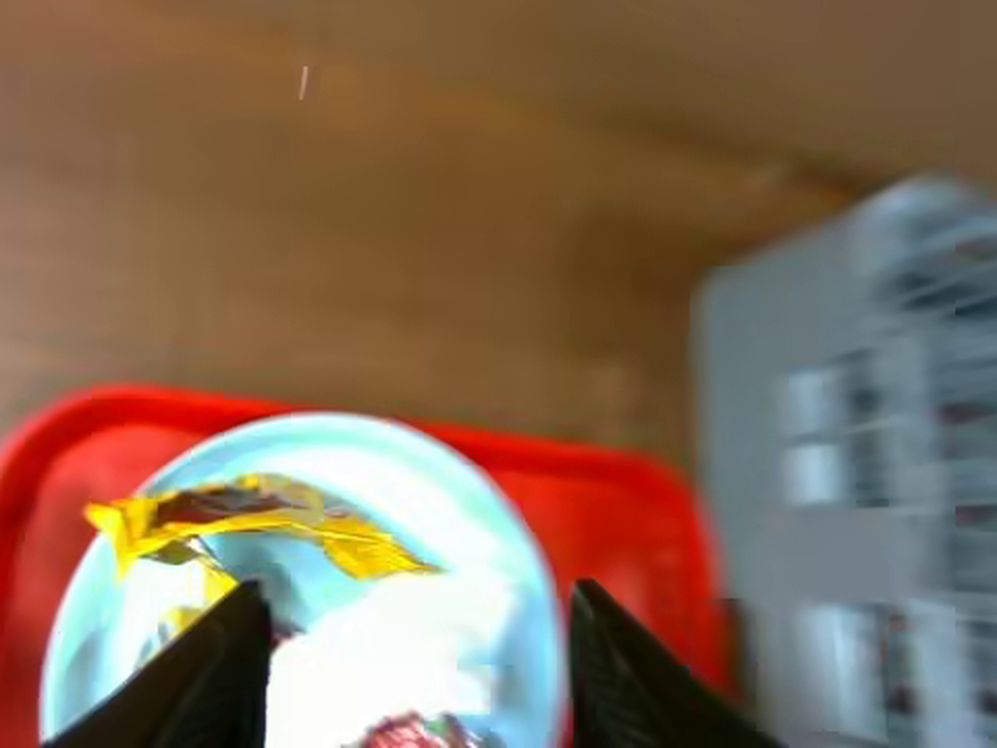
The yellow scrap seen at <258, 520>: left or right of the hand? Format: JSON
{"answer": "left"}
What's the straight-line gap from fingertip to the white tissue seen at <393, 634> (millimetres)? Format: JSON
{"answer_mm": 151}
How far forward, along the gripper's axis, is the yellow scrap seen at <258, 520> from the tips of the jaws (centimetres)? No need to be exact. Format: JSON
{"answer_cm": 11}
